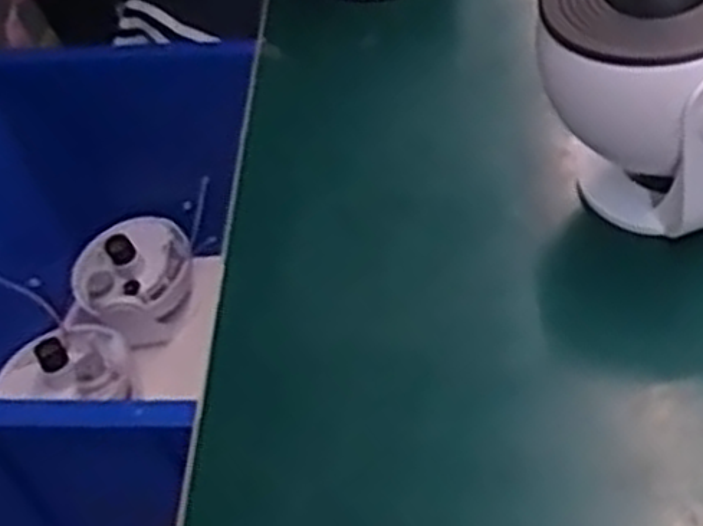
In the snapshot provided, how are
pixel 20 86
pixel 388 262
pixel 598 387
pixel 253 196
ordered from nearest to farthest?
1. pixel 598 387
2. pixel 388 262
3. pixel 253 196
4. pixel 20 86

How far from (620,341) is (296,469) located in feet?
0.462

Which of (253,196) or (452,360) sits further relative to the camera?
(253,196)

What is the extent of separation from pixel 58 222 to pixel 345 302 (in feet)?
2.348

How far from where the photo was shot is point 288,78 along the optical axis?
1.949 ft

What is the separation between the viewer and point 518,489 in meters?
0.397

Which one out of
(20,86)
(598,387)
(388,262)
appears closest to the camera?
(598,387)

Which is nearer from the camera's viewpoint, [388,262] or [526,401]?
[526,401]

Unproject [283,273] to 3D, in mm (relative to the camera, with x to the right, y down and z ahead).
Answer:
(-30, 4, 475)

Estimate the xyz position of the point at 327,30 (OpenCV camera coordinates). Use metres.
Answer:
(-0.015, -0.143, 0.625)

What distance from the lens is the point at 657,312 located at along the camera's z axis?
42.4 centimetres

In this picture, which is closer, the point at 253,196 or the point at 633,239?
the point at 633,239

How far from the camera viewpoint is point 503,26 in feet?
1.897

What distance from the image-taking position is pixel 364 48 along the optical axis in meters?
0.604

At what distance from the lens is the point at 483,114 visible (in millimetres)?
531

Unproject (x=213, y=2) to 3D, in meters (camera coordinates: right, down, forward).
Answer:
(-0.140, -0.267, 1.052)

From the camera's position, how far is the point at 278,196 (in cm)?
51.6

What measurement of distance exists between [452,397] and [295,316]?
0.263 ft

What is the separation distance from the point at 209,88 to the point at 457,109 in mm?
503

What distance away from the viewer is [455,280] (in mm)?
456

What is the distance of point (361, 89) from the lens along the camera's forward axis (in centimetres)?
57.4

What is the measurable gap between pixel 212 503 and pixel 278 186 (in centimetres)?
17.0

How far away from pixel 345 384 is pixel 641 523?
0.132 meters
